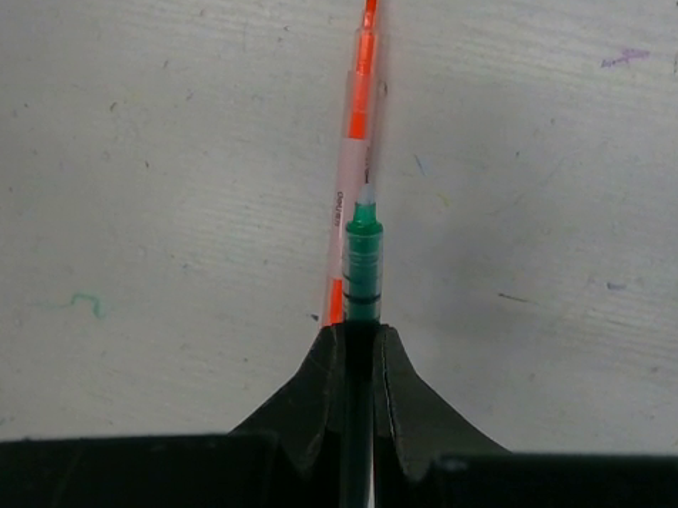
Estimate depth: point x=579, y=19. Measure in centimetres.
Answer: About 16.1 centimetres
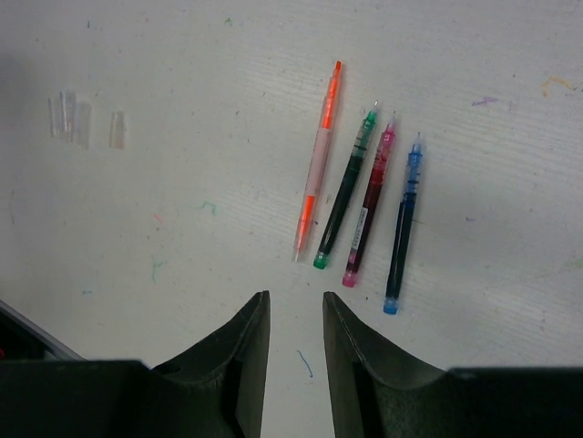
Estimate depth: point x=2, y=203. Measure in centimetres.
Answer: About 42.9 centimetres
